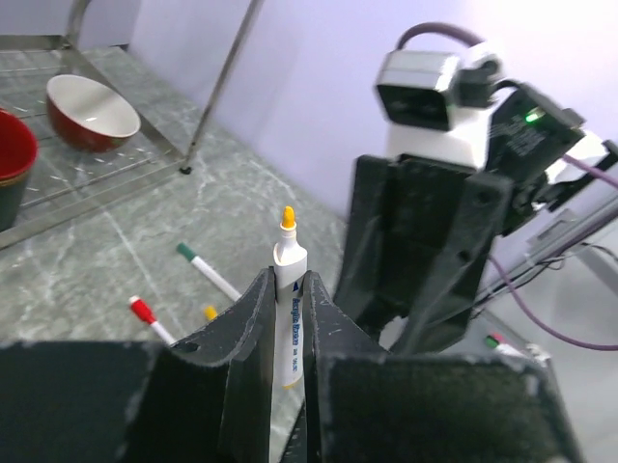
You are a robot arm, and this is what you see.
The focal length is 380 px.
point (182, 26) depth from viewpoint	0.81 m
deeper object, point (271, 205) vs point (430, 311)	point (271, 205)
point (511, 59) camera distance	0.67 m
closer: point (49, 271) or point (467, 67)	point (467, 67)
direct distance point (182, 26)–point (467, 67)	0.80 m
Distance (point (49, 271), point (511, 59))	0.79 m
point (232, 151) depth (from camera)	0.80 m
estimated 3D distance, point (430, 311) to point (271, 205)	0.57 m
